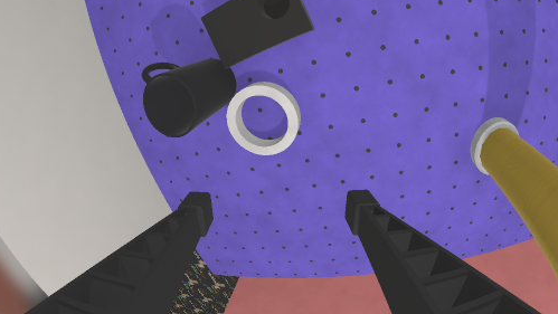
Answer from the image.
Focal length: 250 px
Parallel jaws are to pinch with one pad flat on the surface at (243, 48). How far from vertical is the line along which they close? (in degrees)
0°.
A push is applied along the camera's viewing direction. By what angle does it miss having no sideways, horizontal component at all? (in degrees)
31°.
